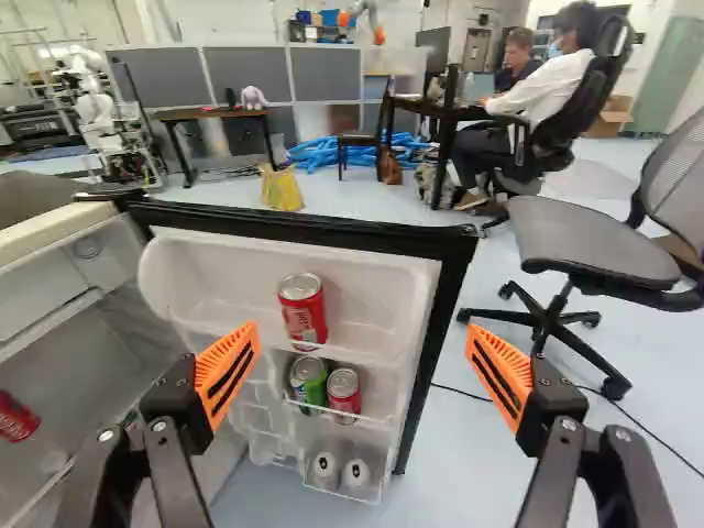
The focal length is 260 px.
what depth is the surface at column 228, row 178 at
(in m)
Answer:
About 2.90 meters
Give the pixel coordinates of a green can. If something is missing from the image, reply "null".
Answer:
column 309, row 383
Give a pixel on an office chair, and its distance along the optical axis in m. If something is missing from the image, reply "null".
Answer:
column 594, row 248, 0.75 meters
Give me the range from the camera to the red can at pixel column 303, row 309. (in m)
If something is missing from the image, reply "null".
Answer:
About 0.33 meters
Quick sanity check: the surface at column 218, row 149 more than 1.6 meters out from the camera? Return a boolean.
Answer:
True
